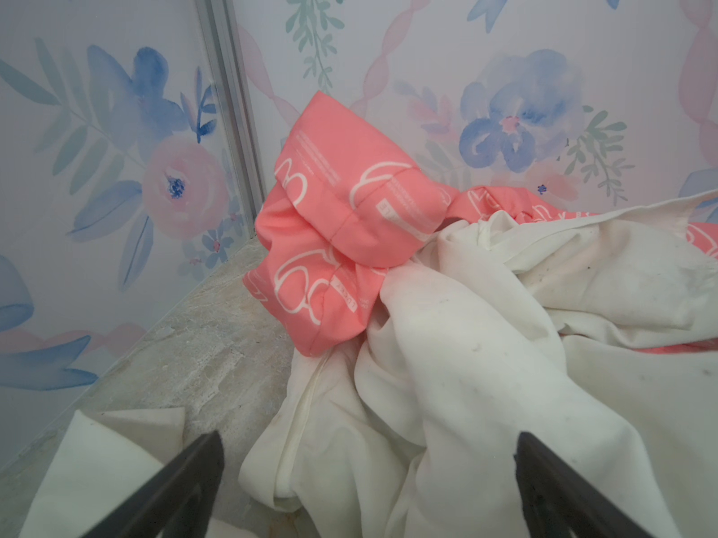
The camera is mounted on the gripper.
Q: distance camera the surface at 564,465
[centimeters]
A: Approx. 7.3 centimetres
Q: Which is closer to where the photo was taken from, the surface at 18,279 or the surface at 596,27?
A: The surface at 18,279
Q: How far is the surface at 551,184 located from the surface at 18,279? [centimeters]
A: Approx. 58.6 centimetres
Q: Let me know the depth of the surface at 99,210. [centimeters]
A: Approx. 30.4 centimetres
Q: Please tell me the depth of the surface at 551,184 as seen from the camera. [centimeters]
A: Approx. 42.4 centimetres
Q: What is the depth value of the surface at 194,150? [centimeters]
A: Approx. 41.4 centimetres
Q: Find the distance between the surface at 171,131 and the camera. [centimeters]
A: Approx. 37.7 centimetres
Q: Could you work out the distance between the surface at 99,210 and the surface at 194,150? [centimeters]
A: Approx. 14.9 centimetres
